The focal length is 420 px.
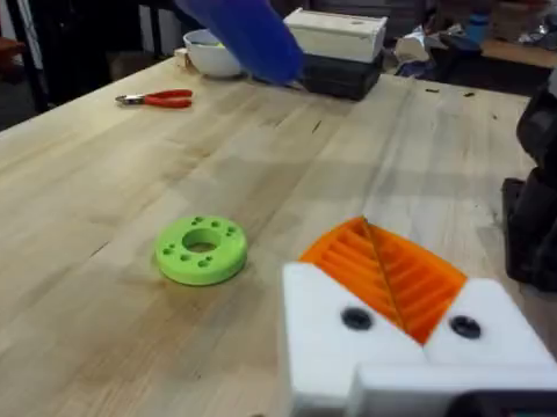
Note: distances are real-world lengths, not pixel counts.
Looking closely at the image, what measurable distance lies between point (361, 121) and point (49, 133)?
0.495 m

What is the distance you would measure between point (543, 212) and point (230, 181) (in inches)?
13.70

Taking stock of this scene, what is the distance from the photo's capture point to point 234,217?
47.7 centimetres

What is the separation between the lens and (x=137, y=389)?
0.300m

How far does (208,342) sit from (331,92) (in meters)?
0.589

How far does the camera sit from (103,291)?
37.5 cm

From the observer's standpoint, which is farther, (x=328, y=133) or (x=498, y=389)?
(x=328, y=133)

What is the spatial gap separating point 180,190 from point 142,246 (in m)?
0.108

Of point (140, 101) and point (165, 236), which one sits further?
point (140, 101)

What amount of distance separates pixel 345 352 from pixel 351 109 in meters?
0.702

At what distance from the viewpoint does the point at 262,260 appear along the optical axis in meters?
0.421

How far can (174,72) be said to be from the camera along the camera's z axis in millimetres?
889

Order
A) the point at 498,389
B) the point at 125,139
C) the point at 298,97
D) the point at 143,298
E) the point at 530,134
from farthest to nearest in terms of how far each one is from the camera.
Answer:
the point at 298,97, the point at 125,139, the point at 530,134, the point at 143,298, the point at 498,389

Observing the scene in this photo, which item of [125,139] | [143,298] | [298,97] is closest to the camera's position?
[143,298]

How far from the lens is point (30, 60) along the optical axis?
2.443 m

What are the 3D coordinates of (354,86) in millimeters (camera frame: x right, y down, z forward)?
(137, -222, 774)

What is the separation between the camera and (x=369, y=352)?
0.103 metres

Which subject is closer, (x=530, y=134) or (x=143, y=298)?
(x=143, y=298)

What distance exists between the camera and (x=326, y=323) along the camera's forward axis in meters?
0.111

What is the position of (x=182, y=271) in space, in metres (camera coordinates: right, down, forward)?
(-0.086, 0.057, 0.374)

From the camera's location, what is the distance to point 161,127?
66.2 centimetres

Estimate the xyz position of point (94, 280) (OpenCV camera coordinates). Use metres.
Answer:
(-0.170, 0.067, 0.384)

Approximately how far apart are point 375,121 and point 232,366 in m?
0.522
